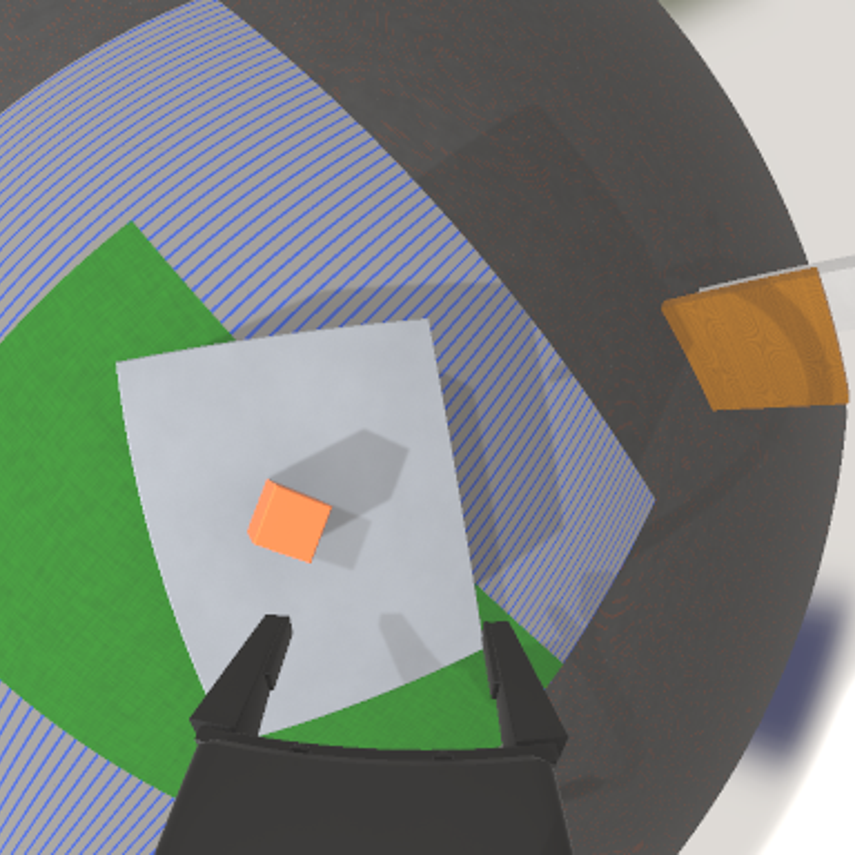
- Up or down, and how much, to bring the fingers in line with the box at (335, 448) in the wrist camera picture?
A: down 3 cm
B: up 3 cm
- B
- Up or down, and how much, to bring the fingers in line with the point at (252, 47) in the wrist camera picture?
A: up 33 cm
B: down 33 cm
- A
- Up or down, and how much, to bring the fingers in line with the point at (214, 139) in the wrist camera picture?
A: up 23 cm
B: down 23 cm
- A
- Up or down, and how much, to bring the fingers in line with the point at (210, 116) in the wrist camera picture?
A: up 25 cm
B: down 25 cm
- A
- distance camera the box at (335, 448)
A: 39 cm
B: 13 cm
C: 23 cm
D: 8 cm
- C
